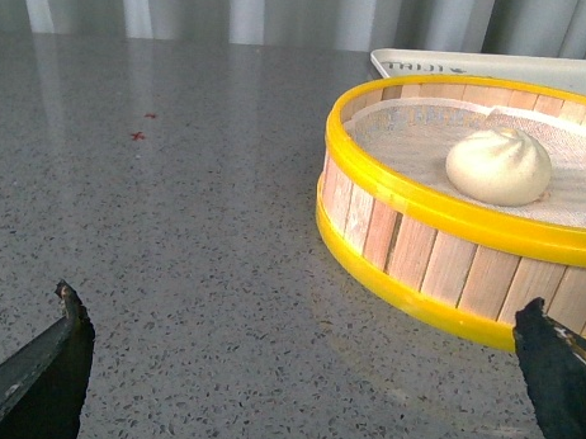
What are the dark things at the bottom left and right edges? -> The gripper's fingers
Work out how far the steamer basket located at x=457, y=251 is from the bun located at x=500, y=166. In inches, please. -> 3.5 inches
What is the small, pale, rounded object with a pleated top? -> A steamed bun
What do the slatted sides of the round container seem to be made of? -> Wood or bamboo
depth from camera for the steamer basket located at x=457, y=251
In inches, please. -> 9.0 inches
